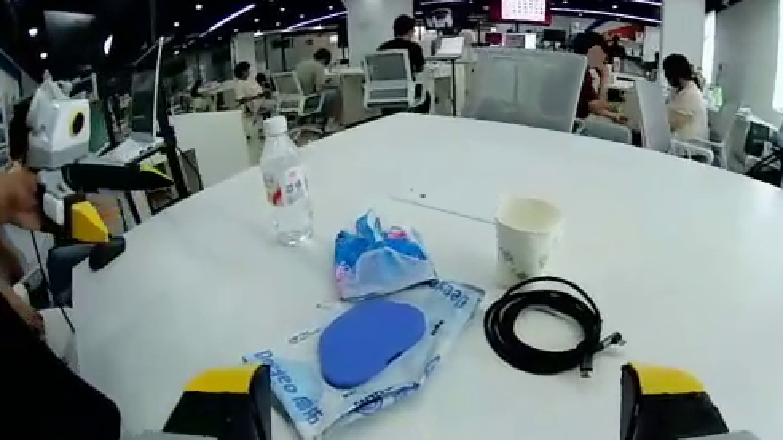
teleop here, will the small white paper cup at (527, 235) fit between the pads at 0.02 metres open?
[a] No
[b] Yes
[a] No

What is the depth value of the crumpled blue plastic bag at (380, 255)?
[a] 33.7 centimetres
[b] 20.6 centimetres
[a] 33.7 centimetres

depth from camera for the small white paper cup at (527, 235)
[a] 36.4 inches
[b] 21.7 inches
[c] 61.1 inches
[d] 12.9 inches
[d] 12.9 inches

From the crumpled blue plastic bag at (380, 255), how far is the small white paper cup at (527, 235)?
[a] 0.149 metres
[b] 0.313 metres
[a] 0.149 metres

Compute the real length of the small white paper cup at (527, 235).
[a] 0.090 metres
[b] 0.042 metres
[a] 0.090 metres

